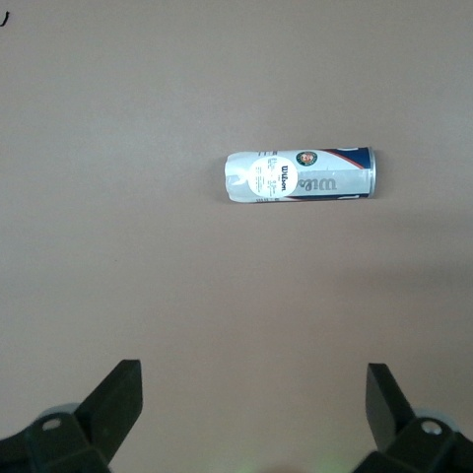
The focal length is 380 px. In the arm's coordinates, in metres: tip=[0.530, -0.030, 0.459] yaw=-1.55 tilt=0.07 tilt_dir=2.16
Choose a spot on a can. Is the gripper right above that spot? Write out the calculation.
Can: pixel (340, 172)
Spot straight below the gripper: (290, 242)
Gap right in the picture ≈ 0.072 m
Gap up in the picture ≈ 0.107 m
Picture right, in the arm's axes = (cos(yaw), sin(yaw)) = (cos(-1.55), sin(-1.55)) = (0.021, -1.000)
Picture up, in the arm's axes = (-sin(yaw), cos(yaw)) = (1.000, 0.021)
Move = gap right × picture right + gap up × picture up = 0.072 × (0.021, -1.000) + 0.107 × (1.000, 0.021) = (0.109, -0.070) m
Target = tip + move = (0.530, -0.030) + (0.109, -0.070) = (0.639, -0.100) m
Distance to move = √(0.109² + (-0.070)²) = 0.130 m
Lined up (within 0.02 m)? 0.130 ≥ 0.02, so no
